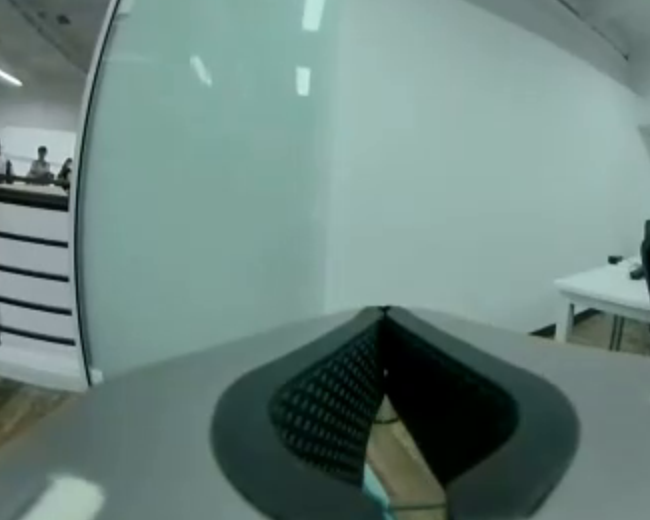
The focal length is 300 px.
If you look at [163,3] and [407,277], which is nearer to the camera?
[163,3]

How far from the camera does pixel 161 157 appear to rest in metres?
0.99

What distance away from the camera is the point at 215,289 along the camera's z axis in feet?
3.70

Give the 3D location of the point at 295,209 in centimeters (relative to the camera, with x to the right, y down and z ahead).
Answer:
(-11.6, -18.9, 114.2)

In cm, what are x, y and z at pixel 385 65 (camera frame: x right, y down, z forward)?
(30.3, -104.0, 135.5)

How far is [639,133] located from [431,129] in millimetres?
3388

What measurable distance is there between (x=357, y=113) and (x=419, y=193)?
0.55 metres

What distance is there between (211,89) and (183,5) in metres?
0.38

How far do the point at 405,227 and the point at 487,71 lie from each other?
48.97 inches

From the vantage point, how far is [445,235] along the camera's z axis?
5.372 feet

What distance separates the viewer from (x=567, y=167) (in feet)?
6.08

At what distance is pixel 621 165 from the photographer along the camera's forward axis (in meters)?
2.14

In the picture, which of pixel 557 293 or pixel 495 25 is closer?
pixel 495 25

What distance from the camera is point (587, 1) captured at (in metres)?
1.73

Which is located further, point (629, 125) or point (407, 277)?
point (629, 125)

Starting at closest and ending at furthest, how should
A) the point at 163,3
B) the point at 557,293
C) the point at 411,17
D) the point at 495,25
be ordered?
the point at 163,3 < the point at 411,17 < the point at 495,25 < the point at 557,293

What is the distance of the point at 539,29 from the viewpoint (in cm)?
168.2

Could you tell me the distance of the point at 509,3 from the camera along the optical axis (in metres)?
1.58

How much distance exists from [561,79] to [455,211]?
173.7 cm

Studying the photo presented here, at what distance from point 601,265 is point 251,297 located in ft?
9.79

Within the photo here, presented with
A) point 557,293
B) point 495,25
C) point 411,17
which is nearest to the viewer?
point 411,17

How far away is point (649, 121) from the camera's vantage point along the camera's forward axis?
2.21m

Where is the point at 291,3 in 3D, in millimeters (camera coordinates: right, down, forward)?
(-185, -1012, 926)
